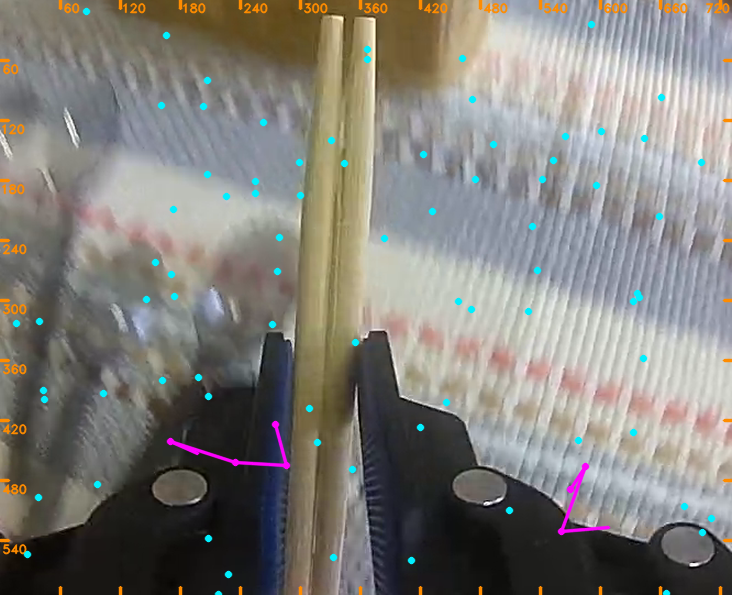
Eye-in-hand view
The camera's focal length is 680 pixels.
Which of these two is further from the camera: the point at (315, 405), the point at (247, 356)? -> the point at (247, 356)
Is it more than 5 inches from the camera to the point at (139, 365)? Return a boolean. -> true
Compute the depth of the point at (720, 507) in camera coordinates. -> around 8.1 inches
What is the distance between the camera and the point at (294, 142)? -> around 10.4 inches
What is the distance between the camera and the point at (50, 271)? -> around 9.6 inches
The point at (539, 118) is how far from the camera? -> around 10.5 inches
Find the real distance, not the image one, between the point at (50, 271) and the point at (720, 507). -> around 10.3 inches
